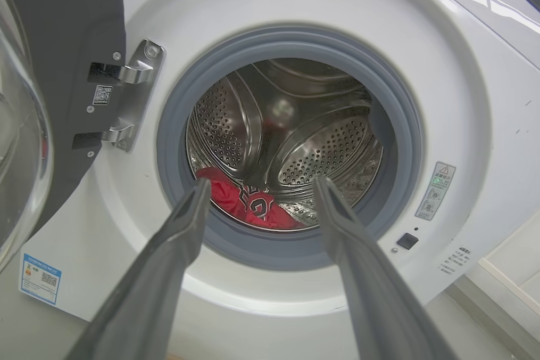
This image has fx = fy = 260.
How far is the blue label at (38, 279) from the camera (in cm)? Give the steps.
Actual size ≈ 7.1 cm
Opposite edges: (21, 271), (58, 288)
Apparent size = sqrt((58 - 21)^2 + (288 - 271)^2) = 41 px
Depth = focal length * actual size / apparent size = 260 * 7.1 / 41 = 45.0 cm
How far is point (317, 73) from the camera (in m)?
0.635
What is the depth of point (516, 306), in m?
1.520
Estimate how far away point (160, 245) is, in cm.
7.7
